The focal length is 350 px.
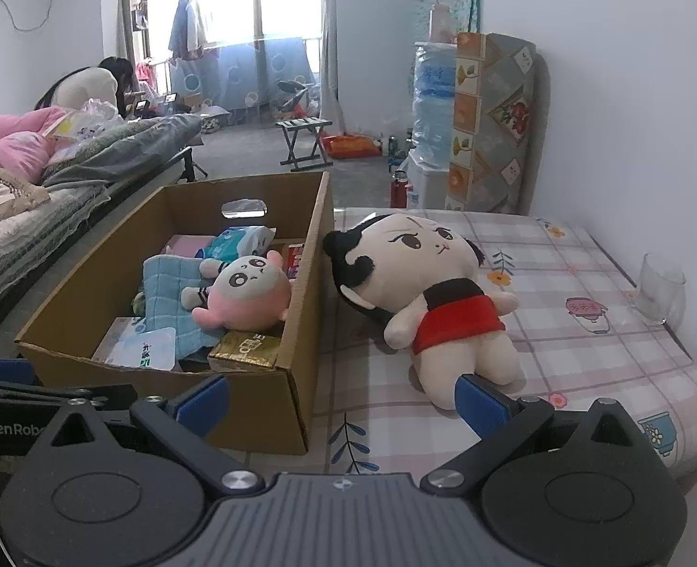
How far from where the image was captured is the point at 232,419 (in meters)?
0.240

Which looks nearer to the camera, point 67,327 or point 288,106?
point 67,327

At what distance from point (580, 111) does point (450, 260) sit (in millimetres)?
568

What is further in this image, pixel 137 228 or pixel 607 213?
pixel 607 213

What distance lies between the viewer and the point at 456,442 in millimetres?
257

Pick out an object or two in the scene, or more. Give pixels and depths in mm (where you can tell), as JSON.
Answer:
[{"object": "drinking glass", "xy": [659, 289]}, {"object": "red skirt", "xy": [459, 322], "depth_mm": 289}, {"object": "folding stool", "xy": [303, 142]}]

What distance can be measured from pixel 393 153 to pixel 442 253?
2.115m

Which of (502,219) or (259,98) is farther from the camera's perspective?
(259,98)

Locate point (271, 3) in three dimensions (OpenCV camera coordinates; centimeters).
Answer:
(-81.1, -299.8, 282.6)

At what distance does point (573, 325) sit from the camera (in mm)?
370

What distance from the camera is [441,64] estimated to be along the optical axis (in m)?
0.872

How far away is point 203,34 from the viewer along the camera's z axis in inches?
108.92

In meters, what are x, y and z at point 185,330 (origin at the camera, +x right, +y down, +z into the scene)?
(-0.177, 0.050, 0.353)

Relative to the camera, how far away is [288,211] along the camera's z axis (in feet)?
1.759

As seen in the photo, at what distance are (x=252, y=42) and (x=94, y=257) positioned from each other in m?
3.829

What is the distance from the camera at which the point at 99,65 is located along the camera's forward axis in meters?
1.090

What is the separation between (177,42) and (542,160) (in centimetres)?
355.1

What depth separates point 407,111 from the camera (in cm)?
229.3
